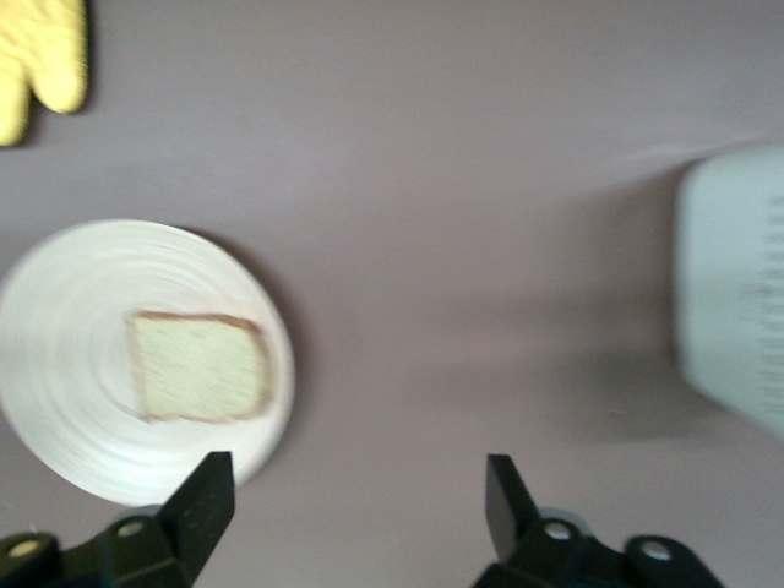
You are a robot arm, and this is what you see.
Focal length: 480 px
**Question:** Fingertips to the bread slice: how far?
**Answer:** 37 centimeters

